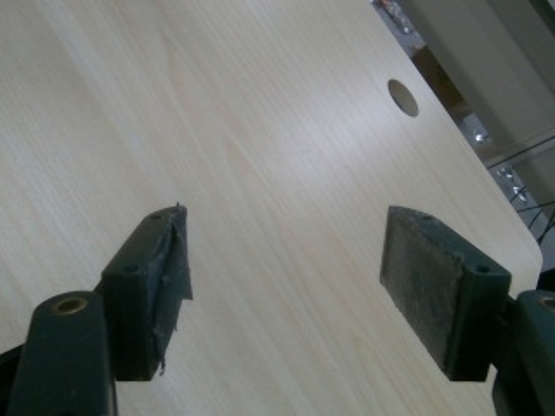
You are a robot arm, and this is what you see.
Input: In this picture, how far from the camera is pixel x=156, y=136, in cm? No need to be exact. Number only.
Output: 21
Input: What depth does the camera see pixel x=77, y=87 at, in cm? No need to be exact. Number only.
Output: 19
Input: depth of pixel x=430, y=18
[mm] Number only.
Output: 1689
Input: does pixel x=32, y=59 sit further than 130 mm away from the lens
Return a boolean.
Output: True
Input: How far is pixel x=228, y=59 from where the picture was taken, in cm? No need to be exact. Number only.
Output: 28
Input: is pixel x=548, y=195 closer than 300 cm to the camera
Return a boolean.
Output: True
